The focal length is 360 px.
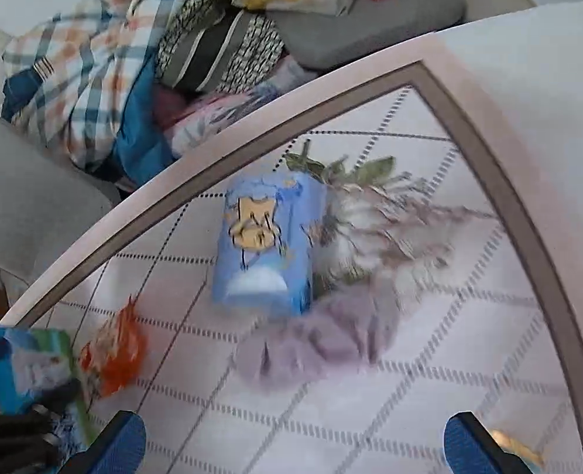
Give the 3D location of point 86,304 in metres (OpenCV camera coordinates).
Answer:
(-0.201, 0.058, 0.308)

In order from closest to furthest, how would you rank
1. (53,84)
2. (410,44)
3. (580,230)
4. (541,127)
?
(580,230), (541,127), (410,44), (53,84)

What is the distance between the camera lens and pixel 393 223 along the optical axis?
235mm

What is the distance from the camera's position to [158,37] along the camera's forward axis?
0.59 m

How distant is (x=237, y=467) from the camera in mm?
226

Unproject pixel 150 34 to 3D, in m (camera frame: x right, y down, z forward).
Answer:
(-0.264, -0.406, 0.585)

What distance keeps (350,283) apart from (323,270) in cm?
2.0

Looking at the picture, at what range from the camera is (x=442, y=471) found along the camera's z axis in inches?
7.22

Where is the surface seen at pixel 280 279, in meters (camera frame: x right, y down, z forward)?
(-0.007, 0.026, 0.216)

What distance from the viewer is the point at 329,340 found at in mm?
205

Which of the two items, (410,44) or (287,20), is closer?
(410,44)

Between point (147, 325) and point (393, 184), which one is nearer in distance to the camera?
point (393, 184)

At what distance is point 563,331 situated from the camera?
0.594 feet

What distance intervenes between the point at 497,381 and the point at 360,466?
0.351 feet

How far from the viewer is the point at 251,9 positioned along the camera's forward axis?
2.249ft

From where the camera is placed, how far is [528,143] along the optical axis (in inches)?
8.54

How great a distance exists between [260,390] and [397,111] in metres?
0.23

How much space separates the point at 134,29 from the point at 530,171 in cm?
70.9

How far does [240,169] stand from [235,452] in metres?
0.22

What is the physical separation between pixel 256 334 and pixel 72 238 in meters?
0.67

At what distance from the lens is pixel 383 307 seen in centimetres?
22.3

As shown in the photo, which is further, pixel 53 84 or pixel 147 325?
pixel 53 84

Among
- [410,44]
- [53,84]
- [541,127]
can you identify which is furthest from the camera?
[53,84]
